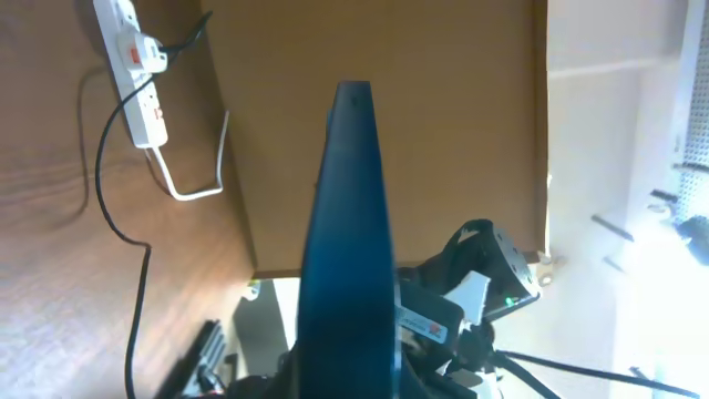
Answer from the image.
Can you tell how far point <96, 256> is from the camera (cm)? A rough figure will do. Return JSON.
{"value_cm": 42}
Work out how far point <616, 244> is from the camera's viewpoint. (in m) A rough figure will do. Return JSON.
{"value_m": 2.50}
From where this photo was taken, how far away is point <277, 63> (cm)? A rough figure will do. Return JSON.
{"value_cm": 87}
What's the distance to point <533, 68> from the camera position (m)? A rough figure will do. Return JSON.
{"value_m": 0.83}
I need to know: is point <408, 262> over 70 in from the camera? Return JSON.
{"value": false}
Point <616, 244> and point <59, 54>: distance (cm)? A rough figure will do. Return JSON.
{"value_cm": 305}
